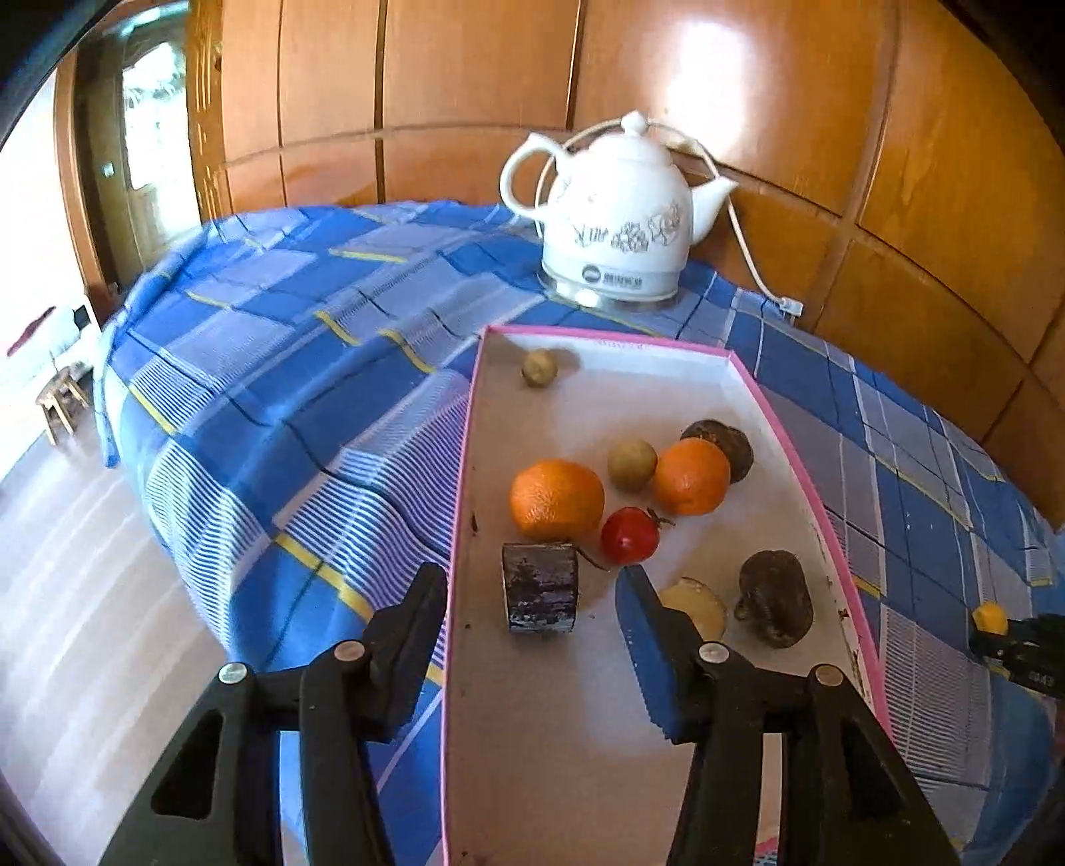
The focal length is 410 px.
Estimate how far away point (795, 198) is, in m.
0.34
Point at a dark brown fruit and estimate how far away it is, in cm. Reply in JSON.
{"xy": [726, 437], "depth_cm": 21.5}
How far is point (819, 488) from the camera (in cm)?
23.6
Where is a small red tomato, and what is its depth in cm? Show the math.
Location: (630, 533)
Edges: (600, 539), (659, 531)
Size in pixels = sqrt((659 - 600)^2 + (539 - 531)^2) = 60 px
Actual size ≈ 2.7 cm
Depth = focal length * actual size / size in pixels = 410 * 2.7 / 60 = 18.4 cm
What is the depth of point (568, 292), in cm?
37.6
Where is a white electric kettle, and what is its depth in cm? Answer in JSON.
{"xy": [623, 218], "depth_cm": 30.2}
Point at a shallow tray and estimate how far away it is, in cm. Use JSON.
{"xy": [560, 771], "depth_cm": 12.3}
